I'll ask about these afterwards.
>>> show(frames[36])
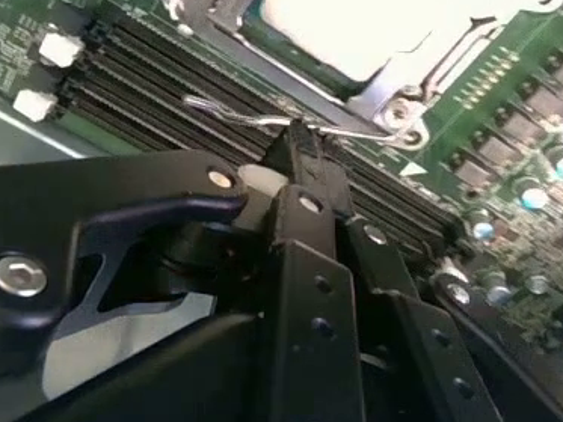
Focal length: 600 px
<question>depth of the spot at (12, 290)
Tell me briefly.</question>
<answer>Roughly 6.7 centimeters from the viewpoint.</answer>
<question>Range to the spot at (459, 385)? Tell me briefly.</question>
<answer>Maybe 8.6 centimeters.</answer>
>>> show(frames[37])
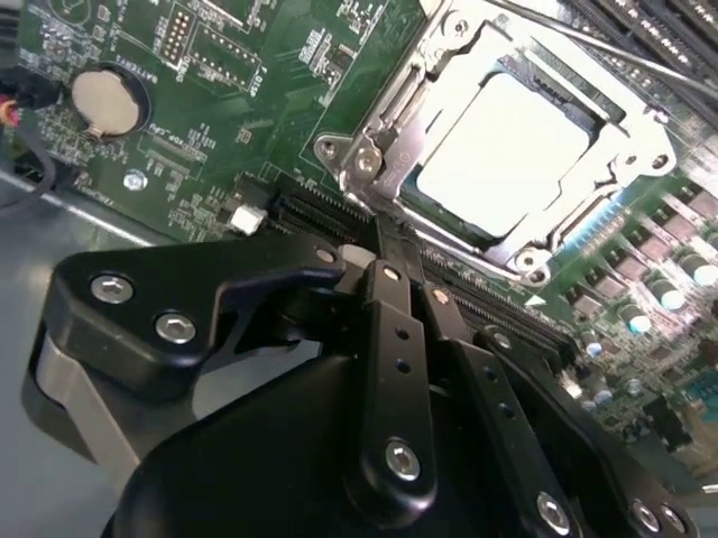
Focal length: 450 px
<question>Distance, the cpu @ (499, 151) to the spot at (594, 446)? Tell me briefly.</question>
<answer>Just about 8.7 centimeters.</answer>
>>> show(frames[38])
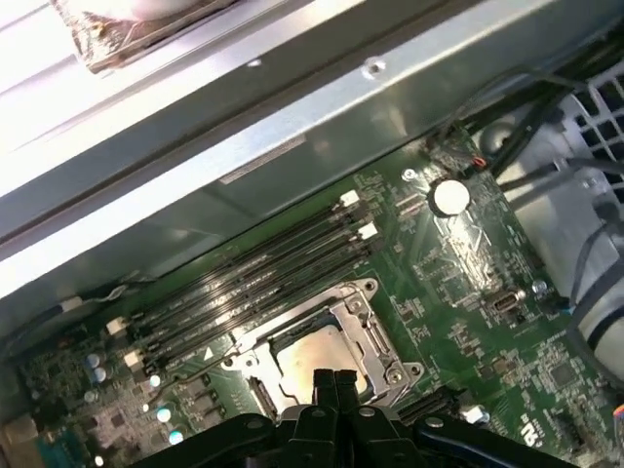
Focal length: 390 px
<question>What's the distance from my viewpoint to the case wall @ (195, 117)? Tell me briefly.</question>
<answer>The camera is 8.0 centimeters from the case wall @ (195, 117).</answer>
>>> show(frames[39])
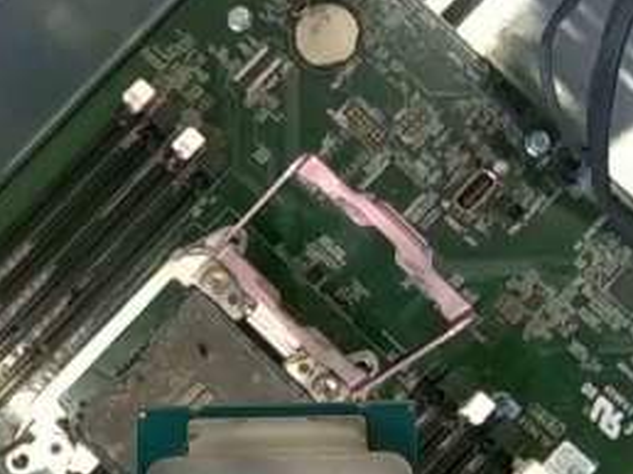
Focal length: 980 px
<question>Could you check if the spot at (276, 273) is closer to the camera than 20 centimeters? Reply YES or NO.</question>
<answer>NO</answer>
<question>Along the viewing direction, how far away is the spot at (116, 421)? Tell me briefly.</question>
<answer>Approximately 29.7 centimeters.</answer>
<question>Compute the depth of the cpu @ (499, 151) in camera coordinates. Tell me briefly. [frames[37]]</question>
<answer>Estimated at 13.8 centimeters.</answer>
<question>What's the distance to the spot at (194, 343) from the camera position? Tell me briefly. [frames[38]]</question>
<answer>Around 22.6 centimeters.</answer>
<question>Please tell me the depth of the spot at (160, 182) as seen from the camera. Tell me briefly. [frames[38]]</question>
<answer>8.1 centimeters from the camera.</answer>
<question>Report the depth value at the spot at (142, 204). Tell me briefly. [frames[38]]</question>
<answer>Roughly 8.1 centimeters from the viewpoint.</answer>
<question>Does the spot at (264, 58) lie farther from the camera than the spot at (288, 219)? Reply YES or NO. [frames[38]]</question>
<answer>NO</answer>
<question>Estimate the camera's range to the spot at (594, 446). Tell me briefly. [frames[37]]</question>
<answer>It's 9.0 centimeters away.</answer>
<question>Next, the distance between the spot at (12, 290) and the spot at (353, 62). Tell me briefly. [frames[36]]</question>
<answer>roughly 12.8 centimeters</answer>
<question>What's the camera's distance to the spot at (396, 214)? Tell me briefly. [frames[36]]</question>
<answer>I'd say 21.1 centimeters.</answer>
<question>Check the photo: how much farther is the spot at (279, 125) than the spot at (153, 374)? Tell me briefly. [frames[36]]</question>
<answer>Depth difference is 12.1 centimeters.</answer>
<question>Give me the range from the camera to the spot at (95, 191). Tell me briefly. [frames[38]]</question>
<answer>The depth is 8.1 centimeters.</answer>
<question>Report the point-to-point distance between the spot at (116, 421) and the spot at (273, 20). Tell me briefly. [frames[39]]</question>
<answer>13.3 centimeters</answer>
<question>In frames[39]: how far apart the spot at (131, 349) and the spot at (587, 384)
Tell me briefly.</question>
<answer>About 14.0 centimeters apart.</answer>
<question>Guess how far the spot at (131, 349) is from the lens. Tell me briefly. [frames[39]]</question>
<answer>That's 29.8 centimeters.</answer>
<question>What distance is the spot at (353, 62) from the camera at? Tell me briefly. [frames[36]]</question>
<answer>It's 17.2 centimeters away.</answer>
